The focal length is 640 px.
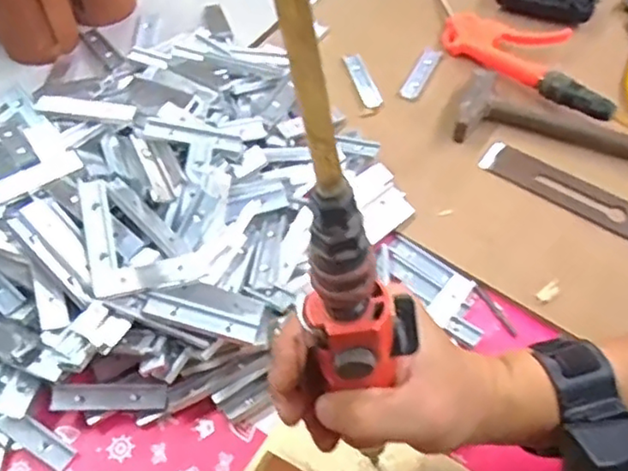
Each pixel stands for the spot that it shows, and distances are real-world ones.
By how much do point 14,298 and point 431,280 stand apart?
0.32 m

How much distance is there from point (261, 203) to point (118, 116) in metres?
0.14

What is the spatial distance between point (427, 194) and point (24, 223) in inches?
12.91

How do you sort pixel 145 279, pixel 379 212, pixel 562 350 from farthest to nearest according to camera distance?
pixel 379 212, pixel 145 279, pixel 562 350

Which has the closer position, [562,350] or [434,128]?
[562,350]

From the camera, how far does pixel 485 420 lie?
345mm

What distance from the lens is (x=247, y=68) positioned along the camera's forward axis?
2.064ft

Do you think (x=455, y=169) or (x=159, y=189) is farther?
(x=455, y=169)

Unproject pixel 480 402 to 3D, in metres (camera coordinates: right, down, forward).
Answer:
(0.089, 0.090, 0.343)

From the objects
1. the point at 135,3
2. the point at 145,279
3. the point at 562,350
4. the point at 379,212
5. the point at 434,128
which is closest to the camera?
the point at 562,350

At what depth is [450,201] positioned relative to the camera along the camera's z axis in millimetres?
571

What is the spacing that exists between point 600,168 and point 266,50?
0.34 m

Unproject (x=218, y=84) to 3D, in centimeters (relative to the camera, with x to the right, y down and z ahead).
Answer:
(-8.5, -13.4, 57.0)

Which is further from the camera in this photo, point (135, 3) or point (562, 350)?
point (135, 3)

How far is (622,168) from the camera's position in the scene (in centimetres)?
58.3

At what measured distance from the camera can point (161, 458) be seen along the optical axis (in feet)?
1.52

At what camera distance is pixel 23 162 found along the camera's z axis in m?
0.50

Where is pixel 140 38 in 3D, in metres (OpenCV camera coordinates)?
(-0.187, -0.212, 0.694)

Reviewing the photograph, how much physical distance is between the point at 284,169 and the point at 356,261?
1.103 feet

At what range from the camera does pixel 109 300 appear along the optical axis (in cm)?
44.5

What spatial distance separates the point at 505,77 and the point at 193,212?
13.84 inches

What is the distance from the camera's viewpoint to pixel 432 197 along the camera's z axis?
1.877ft

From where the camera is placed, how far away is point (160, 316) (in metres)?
0.45
